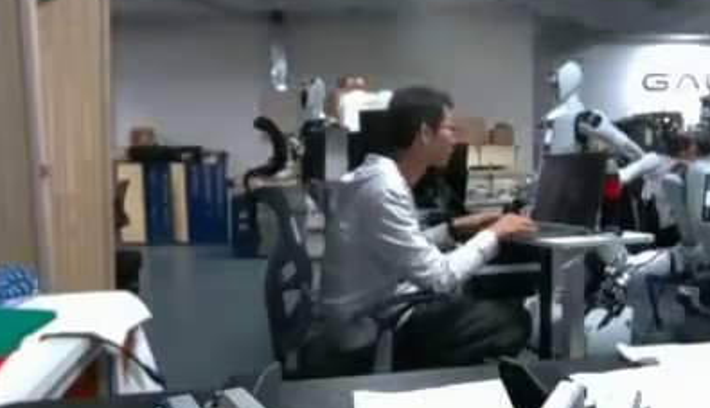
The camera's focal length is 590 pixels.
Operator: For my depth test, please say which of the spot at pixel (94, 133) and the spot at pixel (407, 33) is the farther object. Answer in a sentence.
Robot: Given the spot at pixel (94, 133) and the spot at pixel (407, 33), the farther one from the lens is the spot at pixel (407, 33).
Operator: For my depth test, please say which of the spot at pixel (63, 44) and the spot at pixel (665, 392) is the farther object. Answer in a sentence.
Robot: Given the spot at pixel (63, 44) and the spot at pixel (665, 392), the farther one from the lens is the spot at pixel (63, 44).
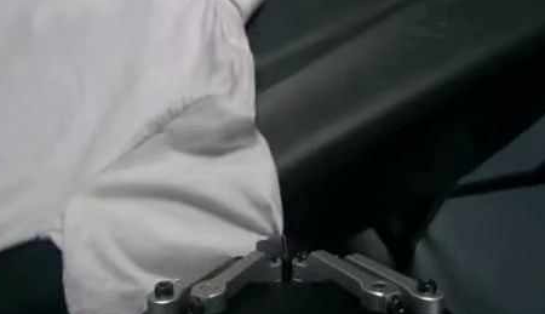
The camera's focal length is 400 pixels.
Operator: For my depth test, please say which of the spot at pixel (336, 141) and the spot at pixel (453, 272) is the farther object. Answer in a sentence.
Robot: Given the spot at pixel (336, 141) and the spot at pixel (453, 272), the farther one from the lens is the spot at pixel (453, 272).
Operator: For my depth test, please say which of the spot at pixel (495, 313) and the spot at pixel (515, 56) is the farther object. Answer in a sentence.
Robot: Given the spot at pixel (495, 313) and the spot at pixel (515, 56), the farther one from the lens is the spot at pixel (495, 313).
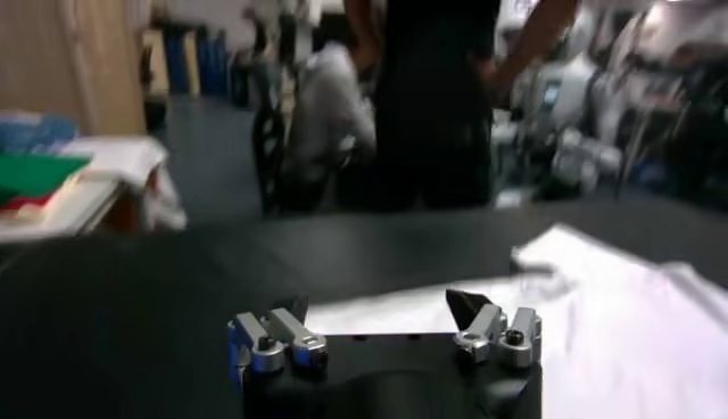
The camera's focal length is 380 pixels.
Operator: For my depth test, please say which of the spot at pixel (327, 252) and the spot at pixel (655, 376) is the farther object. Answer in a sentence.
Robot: Given the spot at pixel (327, 252) and the spot at pixel (655, 376), the farther one from the lens is the spot at pixel (327, 252).
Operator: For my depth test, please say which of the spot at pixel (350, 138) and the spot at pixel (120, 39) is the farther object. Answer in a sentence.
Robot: Given the spot at pixel (350, 138) and the spot at pixel (120, 39), the farther one from the lens is the spot at pixel (120, 39).
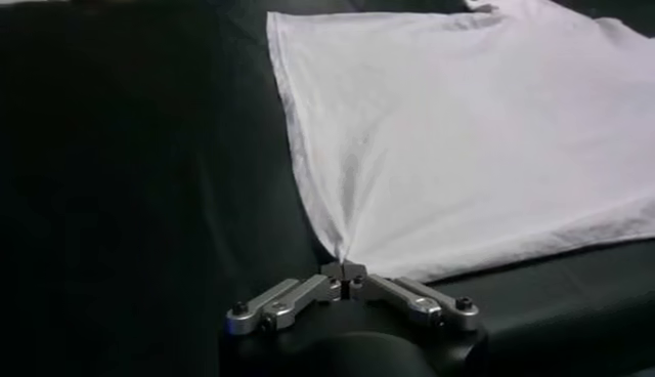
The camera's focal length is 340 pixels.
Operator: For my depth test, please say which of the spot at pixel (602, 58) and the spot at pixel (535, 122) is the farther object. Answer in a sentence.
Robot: Given the spot at pixel (602, 58) and the spot at pixel (535, 122), the farther one from the lens is the spot at pixel (602, 58).
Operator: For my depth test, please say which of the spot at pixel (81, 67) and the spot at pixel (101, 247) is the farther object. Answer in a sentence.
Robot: Given the spot at pixel (81, 67) and the spot at pixel (101, 247), the farther one from the lens is the spot at pixel (81, 67).
